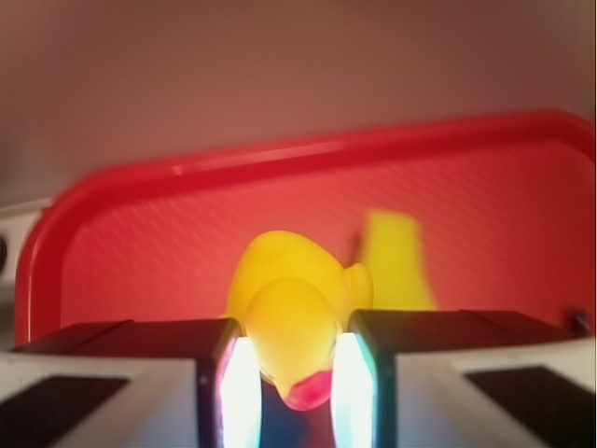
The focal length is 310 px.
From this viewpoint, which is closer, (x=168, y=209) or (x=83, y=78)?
(x=83, y=78)

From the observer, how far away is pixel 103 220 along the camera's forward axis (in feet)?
0.610

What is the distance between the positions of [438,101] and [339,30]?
8.9 centimetres

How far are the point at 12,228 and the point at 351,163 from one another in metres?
0.229

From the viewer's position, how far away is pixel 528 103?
0.680ft

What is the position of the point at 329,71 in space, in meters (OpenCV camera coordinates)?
(0.025, -0.085, 0.163)

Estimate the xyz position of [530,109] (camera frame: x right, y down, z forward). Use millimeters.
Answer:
(184, -89, 213)

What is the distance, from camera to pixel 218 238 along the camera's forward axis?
0.185 metres

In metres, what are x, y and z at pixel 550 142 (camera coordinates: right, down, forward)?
(0.203, -0.066, 0.216)

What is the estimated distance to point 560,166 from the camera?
21.0cm

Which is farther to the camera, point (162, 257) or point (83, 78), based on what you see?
point (162, 257)

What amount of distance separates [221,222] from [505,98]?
0.210 m

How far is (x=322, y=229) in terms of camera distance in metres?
0.189

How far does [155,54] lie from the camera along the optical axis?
137 millimetres

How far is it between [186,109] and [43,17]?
74 millimetres

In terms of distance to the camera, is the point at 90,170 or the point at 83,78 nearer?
the point at 83,78

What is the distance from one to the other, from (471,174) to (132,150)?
0.220 meters

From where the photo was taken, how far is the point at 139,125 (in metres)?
0.165

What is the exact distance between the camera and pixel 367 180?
0.202 meters

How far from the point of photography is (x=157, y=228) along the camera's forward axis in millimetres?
186

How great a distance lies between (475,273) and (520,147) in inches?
4.29
